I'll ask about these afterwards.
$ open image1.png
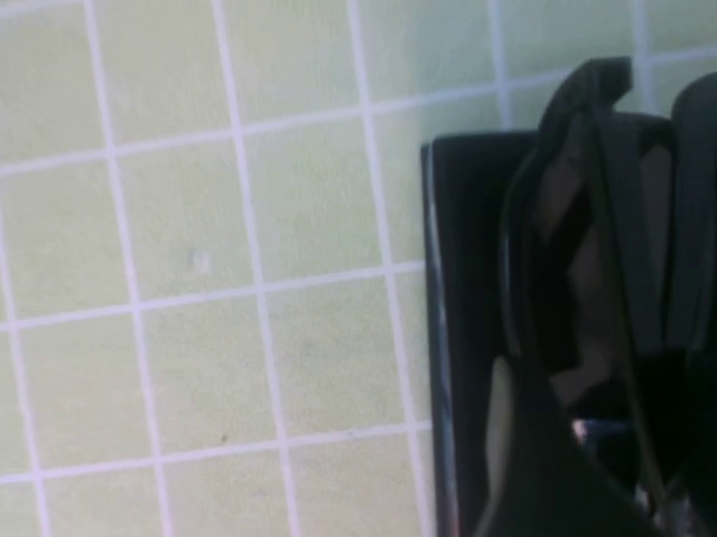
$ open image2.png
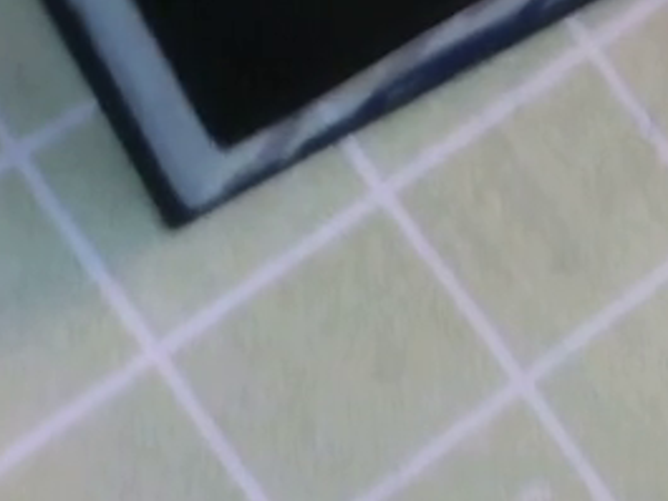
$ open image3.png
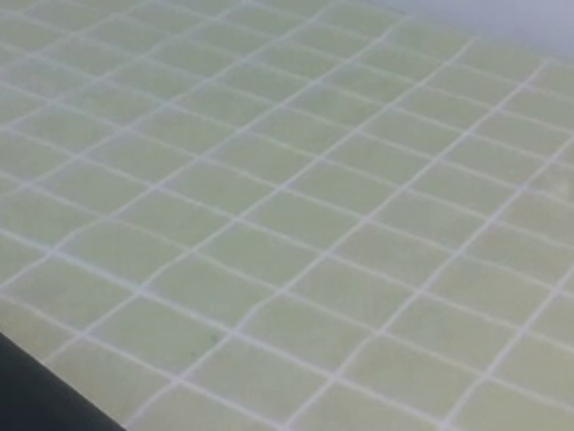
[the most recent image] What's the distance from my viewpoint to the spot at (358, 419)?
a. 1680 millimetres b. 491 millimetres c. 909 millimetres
b.
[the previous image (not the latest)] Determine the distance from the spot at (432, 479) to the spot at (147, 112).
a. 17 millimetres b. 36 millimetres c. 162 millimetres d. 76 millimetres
d.
